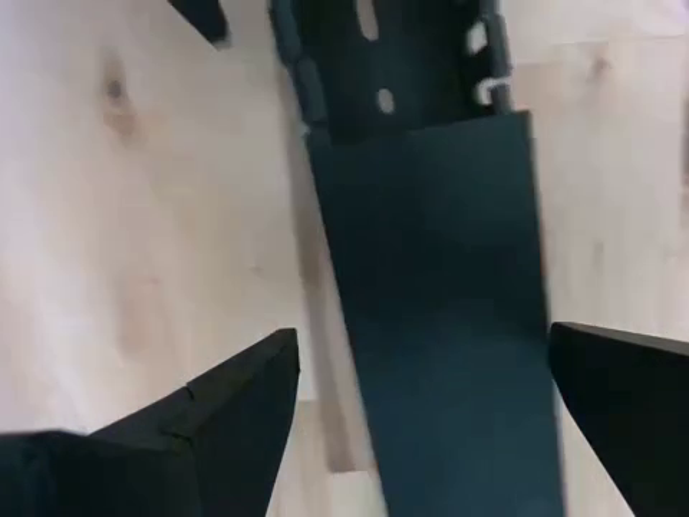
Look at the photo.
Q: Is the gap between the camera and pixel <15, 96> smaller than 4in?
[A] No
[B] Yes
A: [A]
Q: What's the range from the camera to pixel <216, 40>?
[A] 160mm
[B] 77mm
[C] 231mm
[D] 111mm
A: [D]
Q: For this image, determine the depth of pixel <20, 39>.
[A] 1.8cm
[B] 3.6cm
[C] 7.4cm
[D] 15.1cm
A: [D]
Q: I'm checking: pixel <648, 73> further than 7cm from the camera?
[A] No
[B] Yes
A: [B]
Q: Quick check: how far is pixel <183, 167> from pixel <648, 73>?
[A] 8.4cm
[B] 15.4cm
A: [B]
